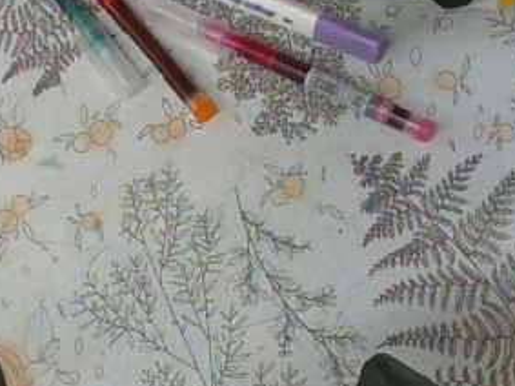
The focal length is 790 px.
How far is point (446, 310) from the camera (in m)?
0.321
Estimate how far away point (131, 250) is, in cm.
35.7
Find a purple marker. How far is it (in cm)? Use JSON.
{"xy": [333, 31], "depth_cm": 34.5}
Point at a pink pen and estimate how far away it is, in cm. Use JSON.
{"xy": [212, 31], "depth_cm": 36.3}
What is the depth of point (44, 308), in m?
0.361
